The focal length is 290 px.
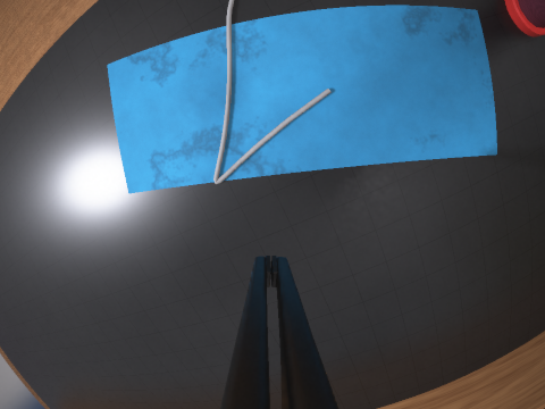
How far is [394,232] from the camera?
1.230ft

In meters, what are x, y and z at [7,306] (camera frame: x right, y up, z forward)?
(-0.780, -0.308, 0.571)

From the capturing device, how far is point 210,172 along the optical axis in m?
0.38

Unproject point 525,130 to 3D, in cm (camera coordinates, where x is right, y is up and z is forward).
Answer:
(37.6, 10.7, 30.8)

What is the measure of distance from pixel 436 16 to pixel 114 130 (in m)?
0.49

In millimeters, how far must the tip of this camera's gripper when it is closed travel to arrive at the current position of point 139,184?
320

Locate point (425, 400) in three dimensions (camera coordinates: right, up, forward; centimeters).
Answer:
(31.1, -38.3, 43.2)

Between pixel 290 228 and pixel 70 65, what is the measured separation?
443 mm

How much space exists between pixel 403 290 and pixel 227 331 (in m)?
0.29

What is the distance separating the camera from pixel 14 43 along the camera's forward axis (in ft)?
3.89

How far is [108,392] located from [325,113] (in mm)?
834

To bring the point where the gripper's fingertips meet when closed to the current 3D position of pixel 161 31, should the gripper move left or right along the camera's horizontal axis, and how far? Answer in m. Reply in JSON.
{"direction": "left", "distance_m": 0.149}

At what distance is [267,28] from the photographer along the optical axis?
1.059 feet

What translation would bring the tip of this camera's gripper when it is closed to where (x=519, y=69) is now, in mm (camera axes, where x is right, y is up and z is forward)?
(366, 223, 130)

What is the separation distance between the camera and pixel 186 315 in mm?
457

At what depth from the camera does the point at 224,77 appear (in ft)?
1.14

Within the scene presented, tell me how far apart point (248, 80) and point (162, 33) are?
145mm

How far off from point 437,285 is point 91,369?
79.7 cm

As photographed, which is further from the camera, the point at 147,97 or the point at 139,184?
the point at 139,184

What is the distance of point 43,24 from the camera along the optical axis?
1.14 meters

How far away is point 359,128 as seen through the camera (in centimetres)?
34.4

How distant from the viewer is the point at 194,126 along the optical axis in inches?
14.50
